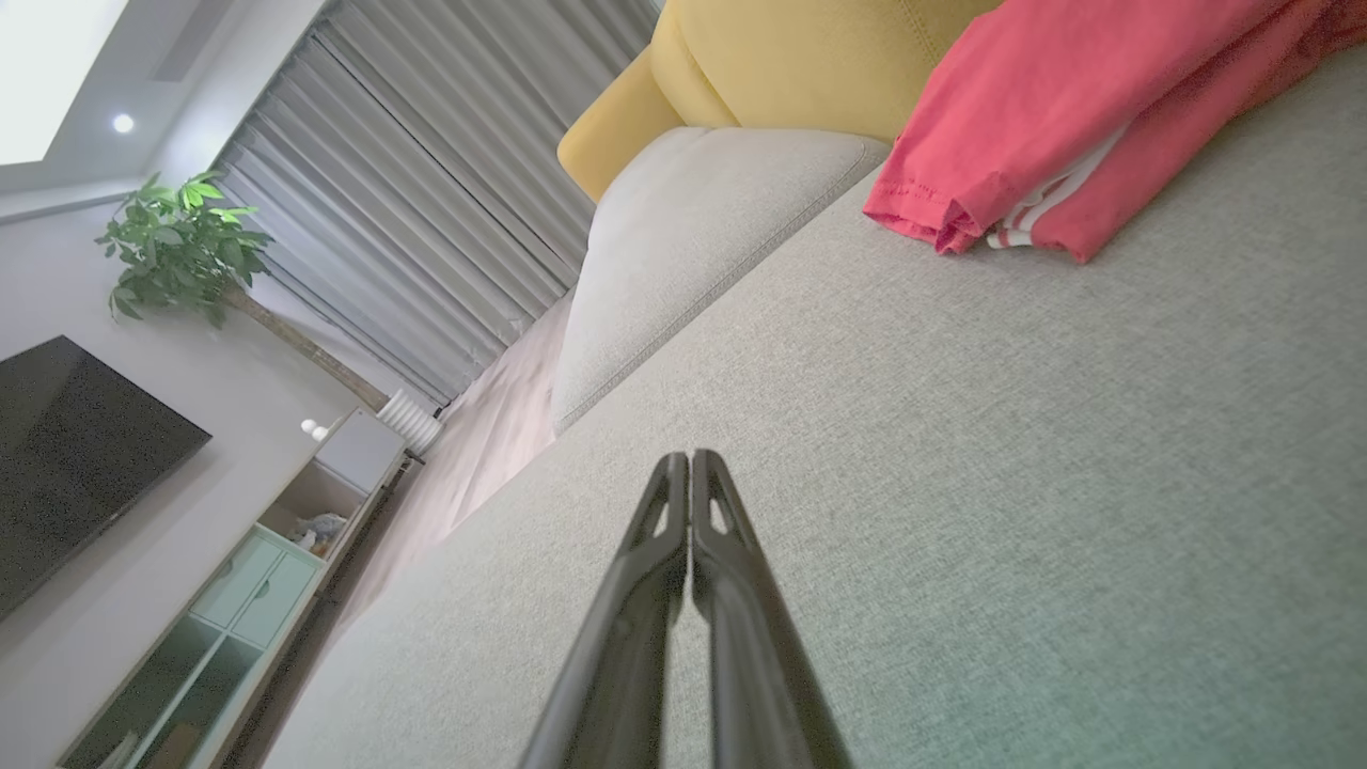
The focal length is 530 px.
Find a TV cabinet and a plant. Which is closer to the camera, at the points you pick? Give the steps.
TV cabinet: at (214, 599), depth ~ 179.6 cm
Plant: at (182, 239), depth ~ 254.3 cm
Depths: 179.6 < 254.3
Closer: TV cabinet
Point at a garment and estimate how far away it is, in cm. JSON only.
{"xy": [1069, 107], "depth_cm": 18.8}
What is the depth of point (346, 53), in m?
2.977
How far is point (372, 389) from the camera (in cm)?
328.8
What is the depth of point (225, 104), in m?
2.977
